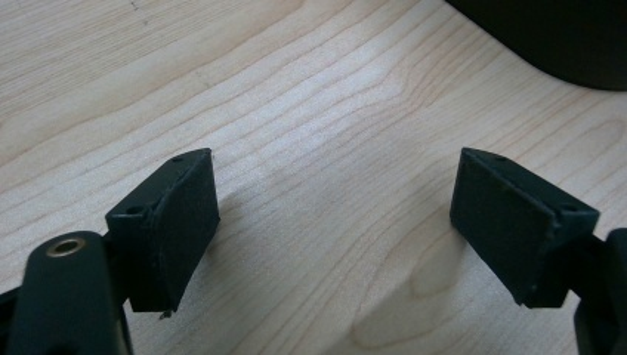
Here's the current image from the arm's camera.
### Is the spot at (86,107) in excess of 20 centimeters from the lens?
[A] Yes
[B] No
B

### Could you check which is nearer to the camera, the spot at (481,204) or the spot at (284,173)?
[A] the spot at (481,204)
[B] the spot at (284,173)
A

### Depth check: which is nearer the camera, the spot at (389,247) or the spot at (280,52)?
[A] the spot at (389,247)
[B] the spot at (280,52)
A

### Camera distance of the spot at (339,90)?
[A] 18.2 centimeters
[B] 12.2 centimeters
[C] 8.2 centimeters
B

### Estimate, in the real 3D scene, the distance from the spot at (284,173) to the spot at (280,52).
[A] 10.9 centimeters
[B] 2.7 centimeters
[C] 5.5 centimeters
C

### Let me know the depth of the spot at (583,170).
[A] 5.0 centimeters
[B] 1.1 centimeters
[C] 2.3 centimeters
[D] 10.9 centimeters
D

